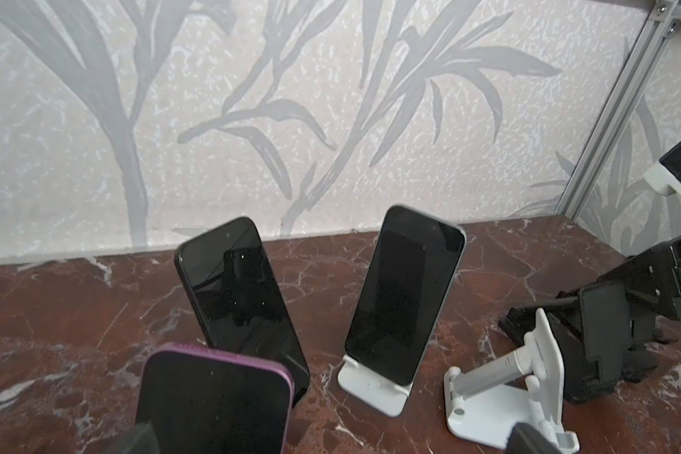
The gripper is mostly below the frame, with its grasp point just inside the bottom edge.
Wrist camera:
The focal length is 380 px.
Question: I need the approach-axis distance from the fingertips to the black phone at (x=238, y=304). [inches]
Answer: 6.4 in

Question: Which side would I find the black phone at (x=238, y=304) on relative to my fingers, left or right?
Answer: Left

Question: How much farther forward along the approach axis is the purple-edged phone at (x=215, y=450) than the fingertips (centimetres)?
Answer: 5.1 cm

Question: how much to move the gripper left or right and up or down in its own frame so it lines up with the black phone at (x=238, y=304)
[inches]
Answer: 2.7 in to the left, 3.3 in down

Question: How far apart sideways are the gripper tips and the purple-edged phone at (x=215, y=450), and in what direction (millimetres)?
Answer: 54 mm to the left

